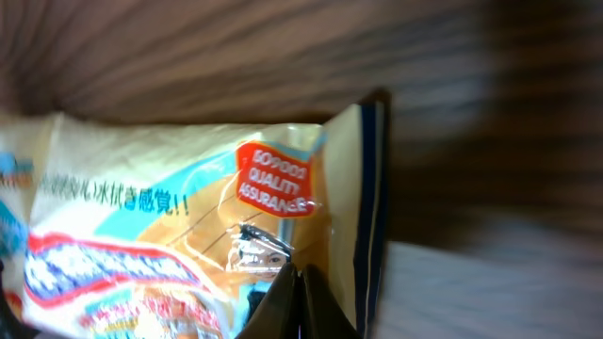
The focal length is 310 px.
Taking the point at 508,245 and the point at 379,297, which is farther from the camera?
the point at 379,297

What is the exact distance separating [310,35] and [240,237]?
68 millimetres

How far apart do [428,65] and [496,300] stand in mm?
69

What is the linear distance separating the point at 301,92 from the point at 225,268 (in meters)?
0.07

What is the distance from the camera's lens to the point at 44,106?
0.19 meters

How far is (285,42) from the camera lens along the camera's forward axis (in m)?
0.09

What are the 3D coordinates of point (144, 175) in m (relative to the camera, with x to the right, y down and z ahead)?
(-0.060, 0.003, 0.119)

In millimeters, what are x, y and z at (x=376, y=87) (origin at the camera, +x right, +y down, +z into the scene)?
(21, -22, 84)

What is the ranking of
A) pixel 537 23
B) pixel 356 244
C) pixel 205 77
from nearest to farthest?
pixel 537 23
pixel 356 244
pixel 205 77

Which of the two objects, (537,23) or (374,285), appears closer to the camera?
(537,23)

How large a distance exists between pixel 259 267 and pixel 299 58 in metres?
0.07

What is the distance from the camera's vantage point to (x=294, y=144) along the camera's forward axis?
3.72 inches

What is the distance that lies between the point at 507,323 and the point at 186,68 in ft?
0.45

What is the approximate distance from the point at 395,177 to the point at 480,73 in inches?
1.34

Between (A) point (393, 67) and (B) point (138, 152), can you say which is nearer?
(A) point (393, 67)

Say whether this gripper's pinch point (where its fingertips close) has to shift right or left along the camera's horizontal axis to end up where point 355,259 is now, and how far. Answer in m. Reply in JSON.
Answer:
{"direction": "right", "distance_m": 0.018}

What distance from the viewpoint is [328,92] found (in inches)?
3.60

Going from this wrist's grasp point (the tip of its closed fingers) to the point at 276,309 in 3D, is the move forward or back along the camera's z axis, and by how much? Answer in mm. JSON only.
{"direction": "back", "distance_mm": 30}

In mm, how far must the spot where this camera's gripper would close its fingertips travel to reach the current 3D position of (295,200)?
25

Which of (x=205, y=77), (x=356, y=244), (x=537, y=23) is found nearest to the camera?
(x=537, y=23)

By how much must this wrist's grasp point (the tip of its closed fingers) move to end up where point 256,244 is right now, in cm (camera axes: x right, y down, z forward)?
(-1.4, -0.9, 0.7)

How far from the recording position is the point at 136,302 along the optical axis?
0.416ft

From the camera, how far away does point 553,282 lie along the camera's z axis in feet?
0.25

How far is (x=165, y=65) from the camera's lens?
124 mm

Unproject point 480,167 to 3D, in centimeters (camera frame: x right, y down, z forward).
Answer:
(4.6, 0.0, 7.7)

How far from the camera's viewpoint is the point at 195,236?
11.1cm

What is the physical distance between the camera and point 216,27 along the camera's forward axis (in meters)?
0.10
